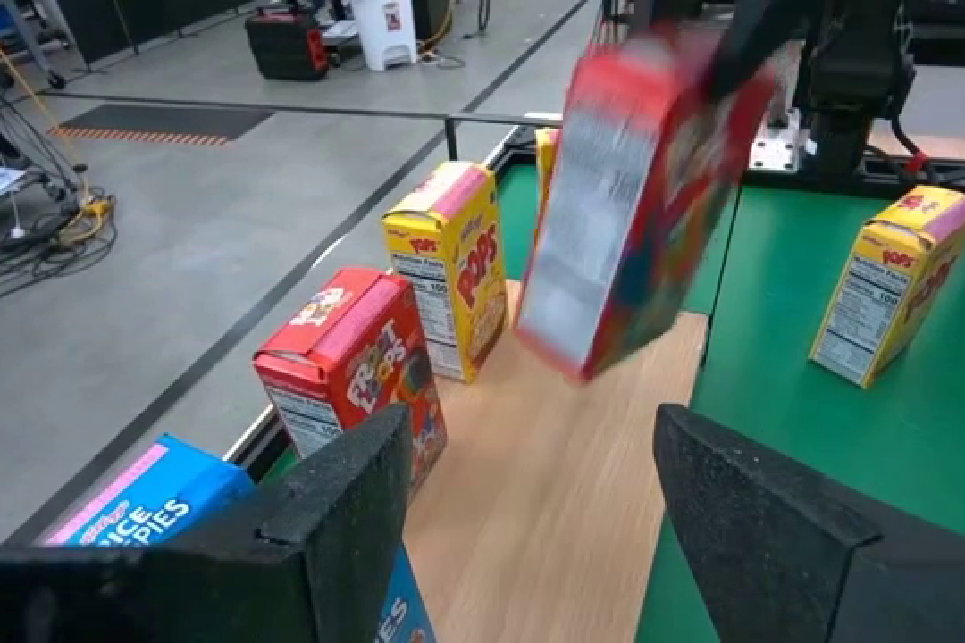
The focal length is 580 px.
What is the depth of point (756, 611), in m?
0.074
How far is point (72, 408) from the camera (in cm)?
177.6
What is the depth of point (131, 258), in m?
2.433
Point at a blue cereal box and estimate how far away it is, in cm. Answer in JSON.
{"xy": [177, 483], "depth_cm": 19.7}
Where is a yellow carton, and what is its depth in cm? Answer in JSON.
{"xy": [912, 240], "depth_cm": 34.2}
